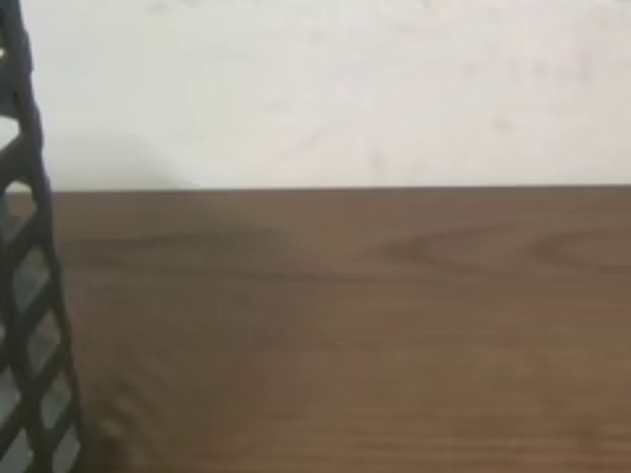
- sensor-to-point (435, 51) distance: 0.59 m
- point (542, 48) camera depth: 0.57 m
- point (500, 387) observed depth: 0.40 m
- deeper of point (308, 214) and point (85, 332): point (308, 214)
